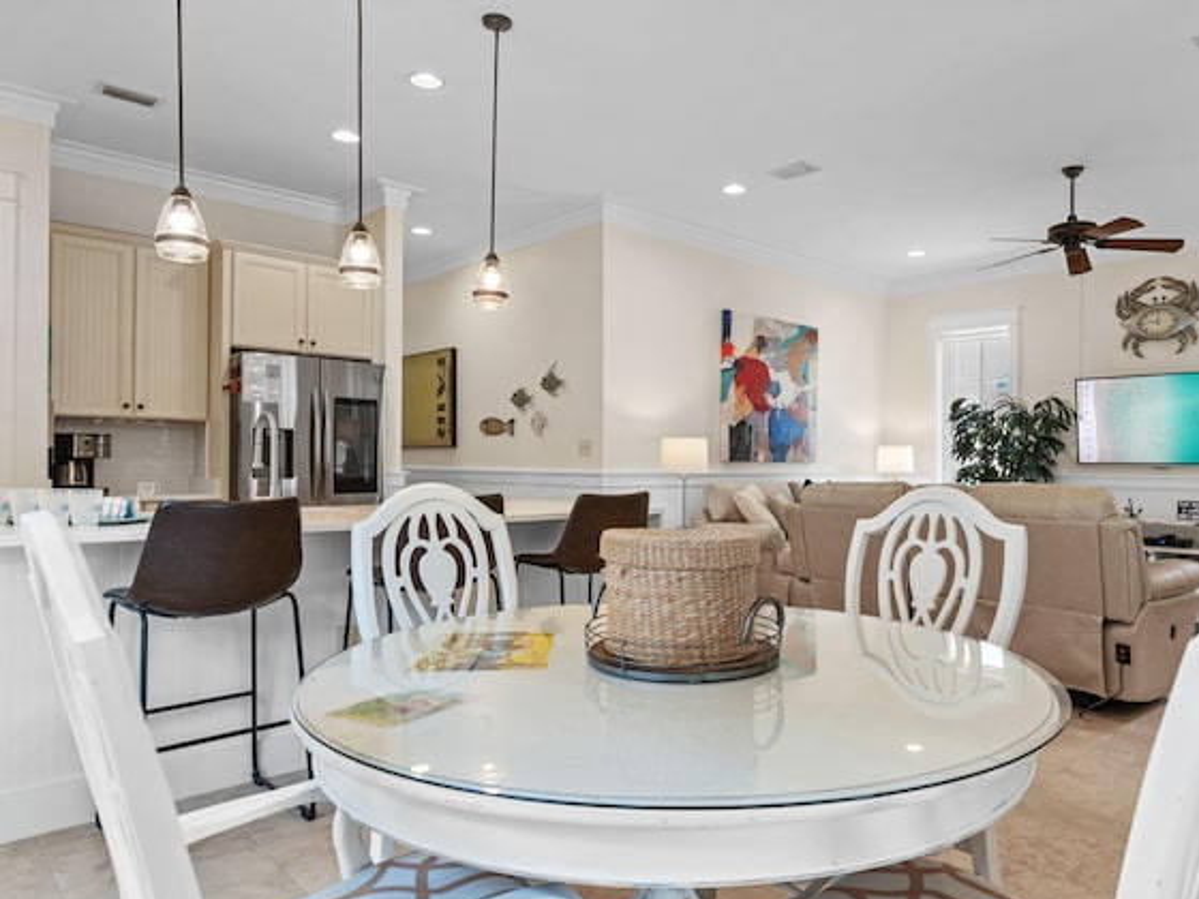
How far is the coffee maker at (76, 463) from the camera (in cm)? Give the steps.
Edges: (49, 455), (111, 455)
Actual size ≈ 34.7 cm
Size in pixels = 111 - 49 = 62 px
Focal length ≈ 830 px
Depth = focal length * actual size / size in pixels = 830 * 34.7 / 62 = 464.5 cm
